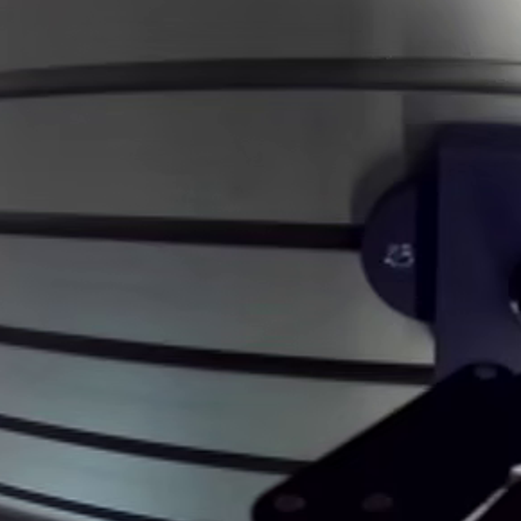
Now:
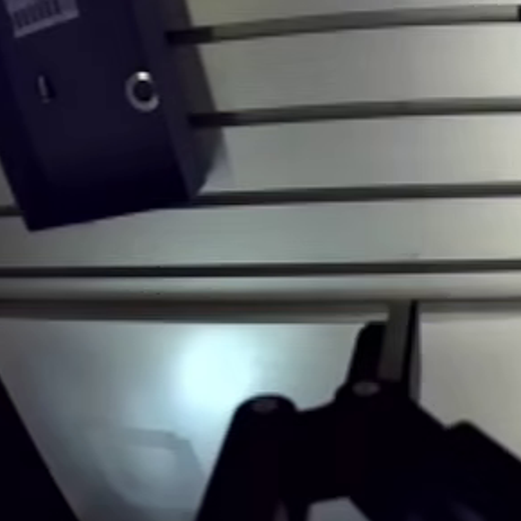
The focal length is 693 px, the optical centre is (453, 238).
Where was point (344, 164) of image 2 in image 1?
[108, 410]
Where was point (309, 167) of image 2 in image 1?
[69, 406]
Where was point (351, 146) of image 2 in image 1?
[113, 390]
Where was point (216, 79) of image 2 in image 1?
out of view
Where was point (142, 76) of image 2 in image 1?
out of view
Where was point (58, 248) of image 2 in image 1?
out of view
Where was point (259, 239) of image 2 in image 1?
[32, 469]
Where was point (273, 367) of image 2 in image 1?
out of view
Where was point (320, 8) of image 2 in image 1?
[45, 202]
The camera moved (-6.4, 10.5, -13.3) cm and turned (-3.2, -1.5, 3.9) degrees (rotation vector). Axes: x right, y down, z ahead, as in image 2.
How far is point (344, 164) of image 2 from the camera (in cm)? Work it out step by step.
In image 1: (108, 410)
Lens distortion: too large to triangulate
Estimated depth ≈ 38.3 cm
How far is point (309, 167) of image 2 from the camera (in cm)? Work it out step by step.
In image 1: (69, 406)
Lens distortion: too large to triangulate
Estimated depth ≈ 38.4 cm
